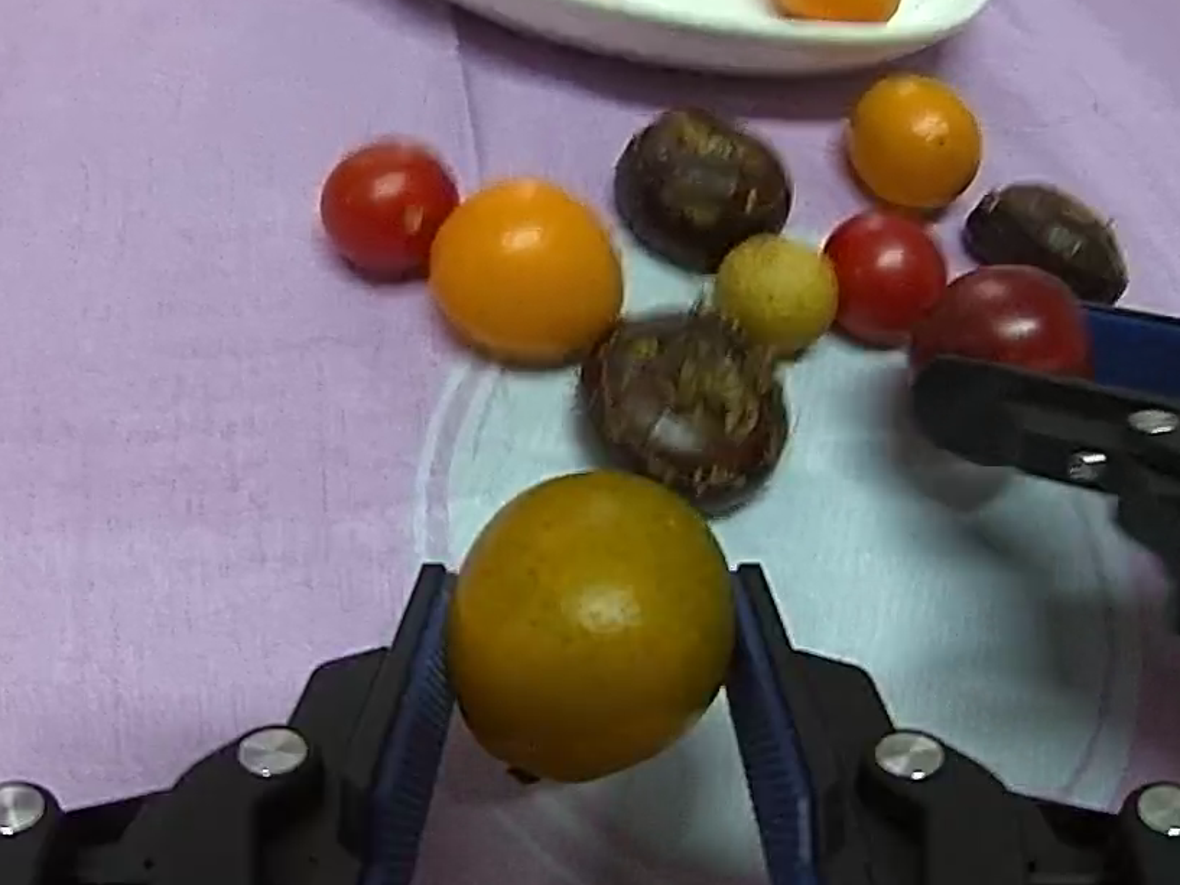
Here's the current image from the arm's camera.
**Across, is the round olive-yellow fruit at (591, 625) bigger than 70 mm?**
No.

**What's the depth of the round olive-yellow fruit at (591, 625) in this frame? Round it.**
0.10 m.

